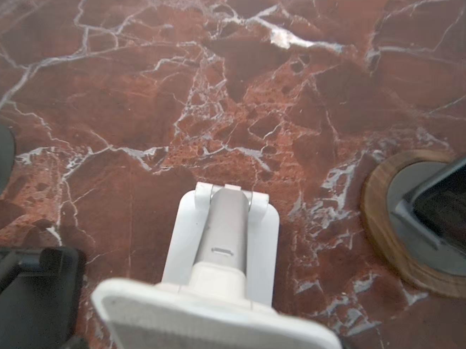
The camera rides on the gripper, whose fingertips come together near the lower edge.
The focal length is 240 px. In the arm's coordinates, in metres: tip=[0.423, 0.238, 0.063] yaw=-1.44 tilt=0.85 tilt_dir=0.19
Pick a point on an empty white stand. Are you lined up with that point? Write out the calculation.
Empty white stand: at (219, 253)
Where the gripper would land, going straight down: (202, 346)
Gap right in the image ≈ 0.008 m
Gap up in the image ≈ 0.031 m
Image right, in the arm's axes = (cos(yaw), sin(yaw)) = (cos(-1.44), sin(-1.44)) = (0.130, -0.991)
Image up, in the arm's axes = (-sin(yaw), cos(yaw)) = (0.991, 0.130)
Move = gap right * image right + gap up * image up = 0.008 * (0.130, -0.991) + 0.031 * (0.991, 0.130) = (0.032, -0.004) m
Target = tip + move = (0.423, 0.238) + (0.032, -0.004) = (0.455, 0.234) m
Length of the move = sqrt(0.032^2 + (-0.004)^2) = 0.032 m
Lined up (within 0.02 m)? 0.032 >= 0.02, so no
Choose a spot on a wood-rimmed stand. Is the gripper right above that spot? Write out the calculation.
Wood-rimmed stand: at (389, 231)
Where the gripper would land, going straight down: (202, 346)
Gap right in the image ≈ 0.116 m
Gap up in the image ≈ 0.054 m
Image right, in the arm's axes = (cos(yaw), sin(yaw)) = (cos(-1.44), sin(-1.44)) = (0.130, -0.991)
Image up, in the arm's axes = (-sin(yaw), cos(yaw)) = (0.991, 0.130)
Move = gap right * image right + gap up * image up = 0.116 * (0.130, -0.991) + 0.054 * (0.991, 0.130) = (0.069, -0.108) m
Target = tip + move = (0.423, 0.238) + (0.069, -0.108) = (0.492, 0.130) m
Length of the move = sqrt(0.069^2 + (-0.108)^2) = 0.128 m
Lined up (within 0.02 m)? 0.128 >= 0.02, so no
